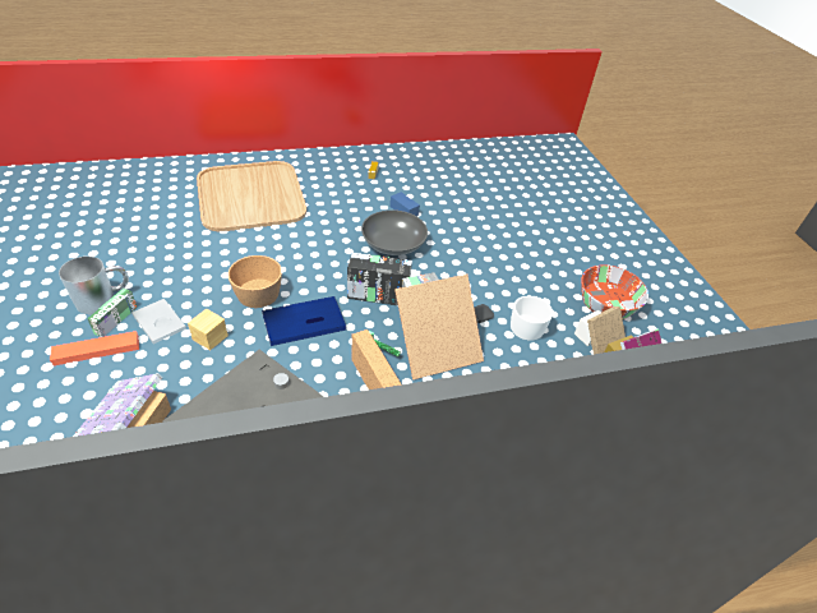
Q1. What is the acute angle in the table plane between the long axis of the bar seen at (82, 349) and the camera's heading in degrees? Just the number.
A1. 66

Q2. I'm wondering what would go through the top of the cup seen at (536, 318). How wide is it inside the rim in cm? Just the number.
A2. 7.0

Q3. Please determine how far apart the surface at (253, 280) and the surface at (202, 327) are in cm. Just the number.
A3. 18.4

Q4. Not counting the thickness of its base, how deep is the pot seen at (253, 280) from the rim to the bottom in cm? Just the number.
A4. 5.3

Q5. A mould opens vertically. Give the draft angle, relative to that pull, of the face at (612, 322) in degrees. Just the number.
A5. 35

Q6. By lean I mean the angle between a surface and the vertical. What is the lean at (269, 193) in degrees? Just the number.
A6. 90

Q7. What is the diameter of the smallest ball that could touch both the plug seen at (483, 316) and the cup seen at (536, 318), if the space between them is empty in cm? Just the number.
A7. 3.4

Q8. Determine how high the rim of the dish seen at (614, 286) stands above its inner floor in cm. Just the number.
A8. 3.7

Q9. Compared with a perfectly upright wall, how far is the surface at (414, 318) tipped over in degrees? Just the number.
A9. 43

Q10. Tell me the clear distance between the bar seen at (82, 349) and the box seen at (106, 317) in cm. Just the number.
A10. 1.3

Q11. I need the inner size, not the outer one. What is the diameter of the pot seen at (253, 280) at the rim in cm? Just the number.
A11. 9.6

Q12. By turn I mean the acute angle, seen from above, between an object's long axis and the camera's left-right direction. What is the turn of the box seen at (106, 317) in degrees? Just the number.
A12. 67

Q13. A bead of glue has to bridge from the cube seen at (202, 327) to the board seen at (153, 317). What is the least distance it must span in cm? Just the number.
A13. 2.9

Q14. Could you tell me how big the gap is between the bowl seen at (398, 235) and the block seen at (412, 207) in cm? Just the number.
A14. 2.4

